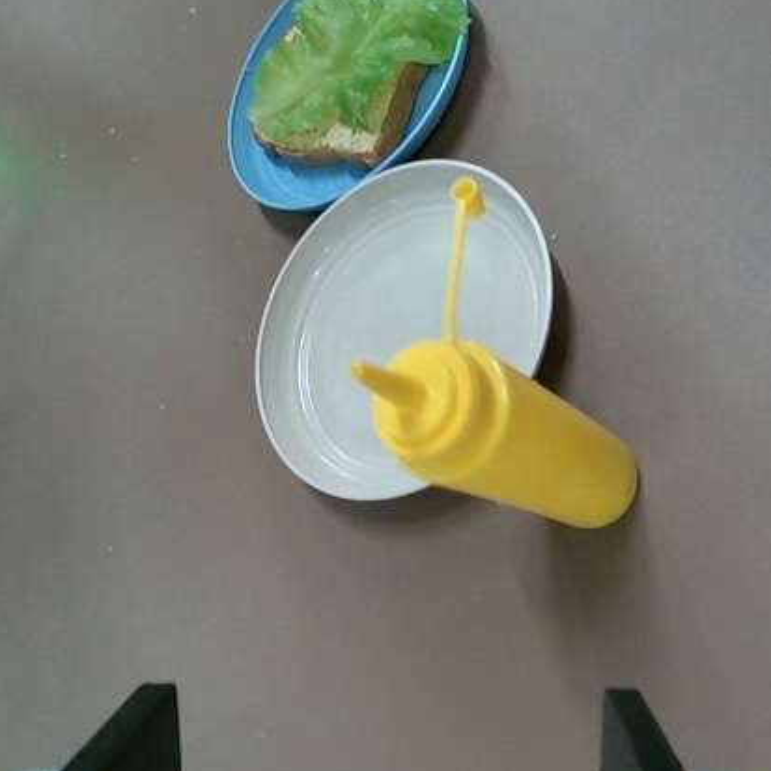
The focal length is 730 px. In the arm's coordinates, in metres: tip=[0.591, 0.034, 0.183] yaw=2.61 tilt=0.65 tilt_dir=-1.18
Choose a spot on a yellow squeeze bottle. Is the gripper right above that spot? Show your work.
Yellow squeeze bottle: pixel (475, 428)
Where the gripper would land: (635, 665)
Error right in the image ≈ 0.000 m
Error up in the image ≈ 0.075 m
Image right, in the arm's axes = (cos(yaw), sin(yaw)) = (cos(2.61), sin(2.61)) = (-0.862, 0.507)
Image up, in the arm's axes = (-sin(yaw), cos(yaw)) = (-0.507, -0.862)
Move = error right · image right + error up · image up = 0.000 · (-0.862, 0.507) + 0.075 · (-0.507, -0.862) = (-0.038, -0.065) m
New position = tip + move = (0.591, 0.034) + (-0.038, -0.065) = (0.553, -0.031) m
Distance to move = √((-0.038)² + (-0.065)²) = 0.075 m
Lined up (within 0.02 m)? 0.075 ≥ 0.02, so no
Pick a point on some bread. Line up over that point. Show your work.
Bread: pixel (331, 144)
Where the gripper would land: (635, 665)
Error right in the image ≈ -0.169 m
Error up in the image ≈ 0.324 m
Image right, in the arm's axes = (cos(yaw), sin(yaw)) = (cos(2.61), sin(2.61)) = (-0.862, 0.507)
Image up, in the arm's axes = (-sin(yaw), cos(yaw)) = (-0.507, -0.862)
Move = error right · image right + error up · image up = -0.169 · (-0.862, 0.507) + 0.324 · (-0.507, -0.862) = (-0.019, -0.365) m
New position = tip + move = (0.591, 0.034) + (-0.019, -0.365) = (0.572, -0.331) m
Distance to move = √((-0.019)² + (-0.365)²) = 0.365 m
Lined up to begin with (within 0.02 m)? 0.365 ≥ 0.02, so no
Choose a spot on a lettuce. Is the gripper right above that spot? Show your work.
Lettuce: pixel (318, 75)
Where the gripper would land: (635, 665)
Error right in the image ≈ -0.173 m
Error up in the image ≈ 0.374 m
Image right, in the arm's axes = (cos(yaw), sin(yaw)) = (cos(2.61), sin(2.61)) = (-0.862, 0.507)
Image up, in the arm's axes = (-sin(yaw), cos(yaw)) = (-0.507, -0.862)
Move = error right · image right + error up · image up = -0.173 · (-0.862, 0.507) + 0.374 · (-0.507, -0.862) = (-0.040, -0.410) m
New position = tip + move = (0.591, 0.034) + (-0.040, -0.410) = (0.551, -0.376) m
Distance to move = √((-0.040)² + (-0.410)²) = 0.412 m
Lined up (within 0.02 m)? 0.412 ≥ 0.02, so no
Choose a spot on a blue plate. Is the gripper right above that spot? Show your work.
Blue plate: pixel (280, 185)
Where the gripper would land: (635, 665)
Error right in the image ≈ -0.225 m
Error up in the image ≈ 0.321 m
Image right, in the arm's axes = (cos(yaw), sin(yaw)) = (cos(2.61), sin(2.61)) = (-0.862, 0.507)
Image up, in the arm's axes = (-sin(yaw), cos(yaw)) = (-0.507, -0.862)
Move = error right · image right + error up · image up = -0.225 · (-0.862, 0.507) + 0.321 · (-0.507, -0.862) = (0.031, -0.391) m
New position = tip + move = (0.591, 0.034) + (0.031, -0.391) = (0.622, -0.357) m
Distance to move = √(0.031² + (-0.391)²) = 0.392 m
Lined up (within 0.02 m)? 0.392 ≥ 0.02, so no
